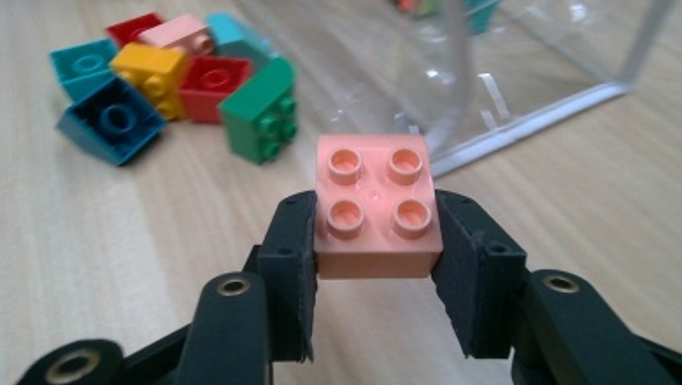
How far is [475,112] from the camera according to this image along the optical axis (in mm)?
228

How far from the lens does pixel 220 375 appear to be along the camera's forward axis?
4.9cm

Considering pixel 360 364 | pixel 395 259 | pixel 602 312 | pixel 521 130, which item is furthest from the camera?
pixel 521 130

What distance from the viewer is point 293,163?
0.197m

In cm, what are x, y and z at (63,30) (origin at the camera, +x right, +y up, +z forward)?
(-18.7, 11.0, 25.8)

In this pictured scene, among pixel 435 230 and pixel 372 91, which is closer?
pixel 435 230

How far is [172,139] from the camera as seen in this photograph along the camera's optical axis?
8.02 inches

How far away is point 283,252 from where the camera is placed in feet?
0.240

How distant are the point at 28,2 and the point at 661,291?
0.422 m

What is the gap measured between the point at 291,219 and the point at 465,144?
0.145 meters

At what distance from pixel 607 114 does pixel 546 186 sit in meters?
0.083

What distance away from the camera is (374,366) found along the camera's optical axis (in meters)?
0.140

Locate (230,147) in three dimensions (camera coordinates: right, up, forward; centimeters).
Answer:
(-5.7, 2.3, 19.8)

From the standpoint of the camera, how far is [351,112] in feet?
0.729

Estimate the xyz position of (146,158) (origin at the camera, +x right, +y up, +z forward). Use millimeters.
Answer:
(-100, 17, 195)

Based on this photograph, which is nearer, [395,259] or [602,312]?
[602,312]

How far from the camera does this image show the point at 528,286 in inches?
2.71

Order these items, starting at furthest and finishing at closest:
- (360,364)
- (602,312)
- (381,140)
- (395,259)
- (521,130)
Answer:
(521,130), (360,364), (381,140), (395,259), (602,312)

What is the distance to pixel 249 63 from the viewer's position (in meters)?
0.207

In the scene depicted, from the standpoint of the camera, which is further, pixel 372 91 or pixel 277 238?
pixel 372 91

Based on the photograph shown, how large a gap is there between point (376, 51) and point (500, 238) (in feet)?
0.699

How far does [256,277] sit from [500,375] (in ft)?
0.379
